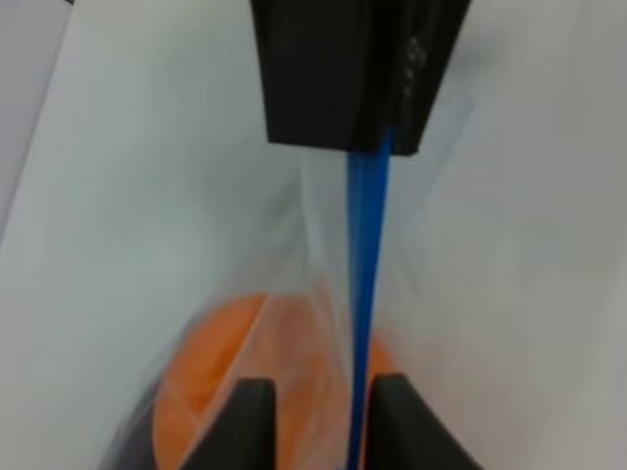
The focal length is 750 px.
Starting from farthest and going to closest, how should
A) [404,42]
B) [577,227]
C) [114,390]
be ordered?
[114,390] > [577,227] > [404,42]

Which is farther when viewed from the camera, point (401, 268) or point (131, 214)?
point (131, 214)

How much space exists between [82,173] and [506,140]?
0.28 meters

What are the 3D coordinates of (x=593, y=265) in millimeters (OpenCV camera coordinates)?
(86, 10, 236)

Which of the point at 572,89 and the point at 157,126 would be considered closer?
the point at 572,89

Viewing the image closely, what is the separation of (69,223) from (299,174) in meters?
0.18

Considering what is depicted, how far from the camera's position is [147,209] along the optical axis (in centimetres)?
39.6

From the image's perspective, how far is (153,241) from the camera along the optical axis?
0.38m

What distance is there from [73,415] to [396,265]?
20.6 cm

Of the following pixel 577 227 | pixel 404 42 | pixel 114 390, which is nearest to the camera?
pixel 404 42

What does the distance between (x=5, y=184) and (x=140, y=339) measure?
6.05 inches

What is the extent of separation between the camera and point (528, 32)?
0.27 m

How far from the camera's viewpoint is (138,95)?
1.409ft

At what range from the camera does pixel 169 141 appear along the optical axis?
0.40 meters

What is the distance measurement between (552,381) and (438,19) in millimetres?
162

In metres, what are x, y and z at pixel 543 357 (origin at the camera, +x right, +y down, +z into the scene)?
(0.072, 0.038, 0.238)

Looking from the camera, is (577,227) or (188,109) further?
(188,109)

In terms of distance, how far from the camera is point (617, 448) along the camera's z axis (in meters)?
0.22

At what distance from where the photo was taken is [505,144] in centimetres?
26.7

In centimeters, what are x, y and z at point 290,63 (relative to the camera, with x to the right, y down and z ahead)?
(-0.3, -2.6, 11.3)

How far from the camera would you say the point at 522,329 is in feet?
0.80

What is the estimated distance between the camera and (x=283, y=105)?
0.380ft

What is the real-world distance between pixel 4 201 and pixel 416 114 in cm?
40.2
